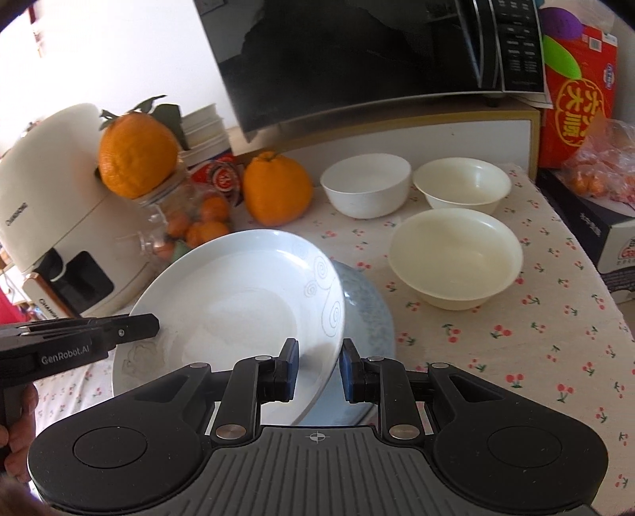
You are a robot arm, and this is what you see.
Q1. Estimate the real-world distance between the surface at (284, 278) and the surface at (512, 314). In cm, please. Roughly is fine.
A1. 19 cm

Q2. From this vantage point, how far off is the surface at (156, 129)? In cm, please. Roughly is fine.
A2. 26 cm

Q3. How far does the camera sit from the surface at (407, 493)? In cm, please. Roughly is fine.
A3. 4 cm

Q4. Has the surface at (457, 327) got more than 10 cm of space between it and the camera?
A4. yes

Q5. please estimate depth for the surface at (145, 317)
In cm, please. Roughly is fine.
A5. 17 cm

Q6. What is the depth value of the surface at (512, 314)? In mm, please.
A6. 209 mm

